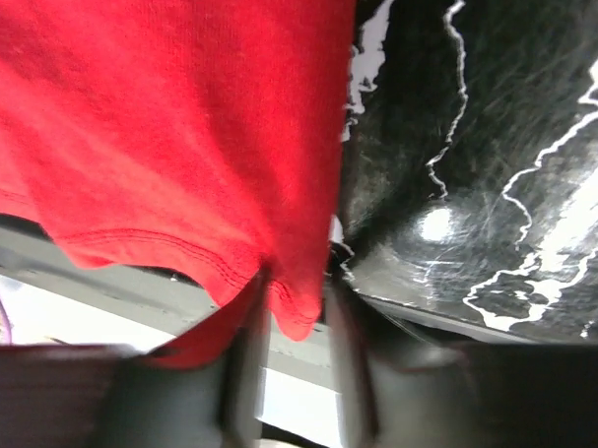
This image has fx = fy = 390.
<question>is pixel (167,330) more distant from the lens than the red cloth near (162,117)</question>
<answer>yes</answer>
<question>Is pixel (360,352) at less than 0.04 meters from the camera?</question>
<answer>no</answer>
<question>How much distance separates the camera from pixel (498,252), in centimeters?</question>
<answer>10.5 centimeters</answer>
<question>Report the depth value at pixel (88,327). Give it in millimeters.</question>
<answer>468 millimeters</answer>
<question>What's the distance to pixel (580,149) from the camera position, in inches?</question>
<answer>2.9 inches</answer>
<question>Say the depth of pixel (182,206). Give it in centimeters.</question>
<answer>12.8 centimeters</answer>
